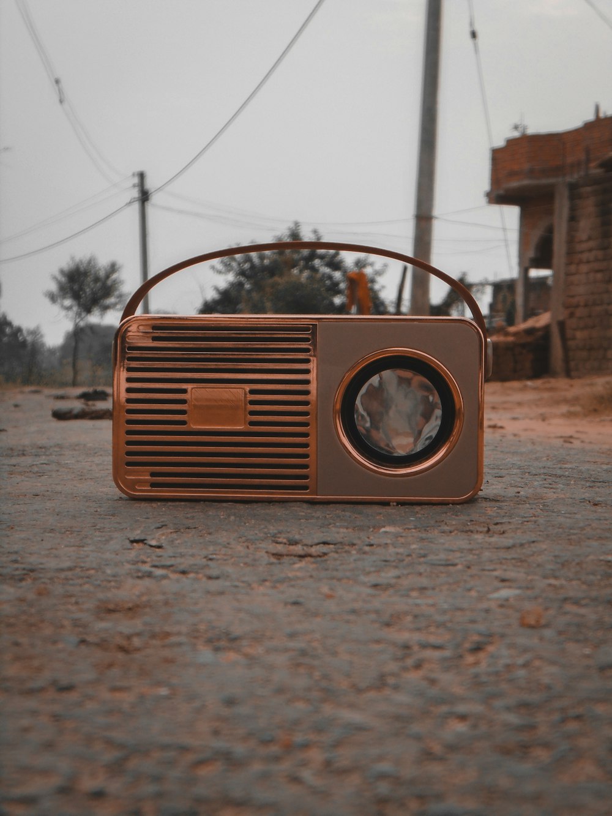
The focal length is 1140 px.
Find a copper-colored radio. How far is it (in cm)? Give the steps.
Position in the image: (298, 401)
Edge pixels: (116, 401), (481, 401)
Size in pixels = 481 - 116 = 365 px
Actual size ≈ 20.7 cm
Distance = focal length · actual size / size in pixels = 1140 · 20.7 / 365 = 64.7 cm
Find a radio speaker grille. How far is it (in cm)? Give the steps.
Position in the image: (227, 375)
Edge pixels: (119, 406), (313, 409)
Size in pixels = √((313 - 119)² + (409 - 406)²) = 194 px
Actual size ≈ 11.0 cm
Distance = focal length · actual size / size in pixels = 1140 · 11.0 / 194 = 64.6 cm
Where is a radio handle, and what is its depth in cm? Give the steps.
Position in the image: (307, 245)
Edge pixels: (148, 280), (469, 289)
Size in pixels = √((469 - 148)² + (289 - 280)²) = 321 px
Actual size ≈ 19.2 cm
Distance = focal length · actual size / size in pixels = 1140 · 19.2 / 321 = 68.2 cm
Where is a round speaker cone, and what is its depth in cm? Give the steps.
Position in the image: (398, 411)
Edge pixels: (344, 425), (452, 396)
Size in pixels = √((452 - 344)² + (425 - 396)²) = 112 px
Actual size ≈ 6.4 cm
Distance = focal length · actual size / size in pixels = 1140 · 6.4 / 112 = 65.1 cm
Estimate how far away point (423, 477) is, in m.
0.641
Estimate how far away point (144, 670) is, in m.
0.427
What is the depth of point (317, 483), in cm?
64.2
